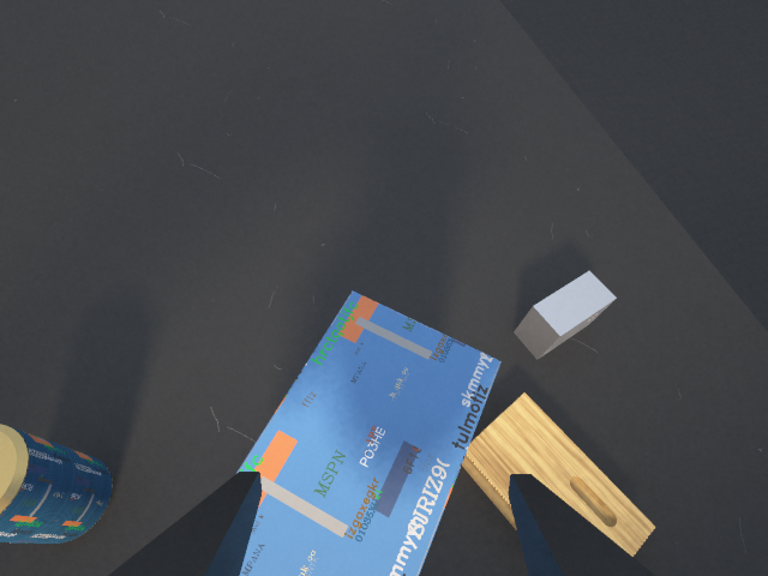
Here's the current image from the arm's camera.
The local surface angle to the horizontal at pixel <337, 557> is 0 degrees.
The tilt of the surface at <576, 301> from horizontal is 0 degrees.
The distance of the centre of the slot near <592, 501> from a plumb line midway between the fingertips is 0.19 m.
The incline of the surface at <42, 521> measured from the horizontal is 90 degrees.
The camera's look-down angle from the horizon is 59 degrees.
